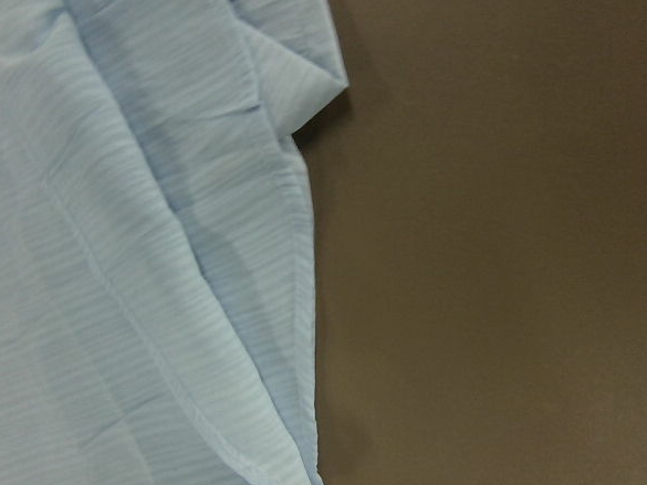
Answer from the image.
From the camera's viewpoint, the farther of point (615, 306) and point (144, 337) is point (144, 337).
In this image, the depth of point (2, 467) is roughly 11.8 in.
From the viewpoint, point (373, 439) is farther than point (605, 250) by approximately 1.3 in.
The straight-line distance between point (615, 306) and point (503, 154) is 3.1 in.
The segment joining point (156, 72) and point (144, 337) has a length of 5.4 in.
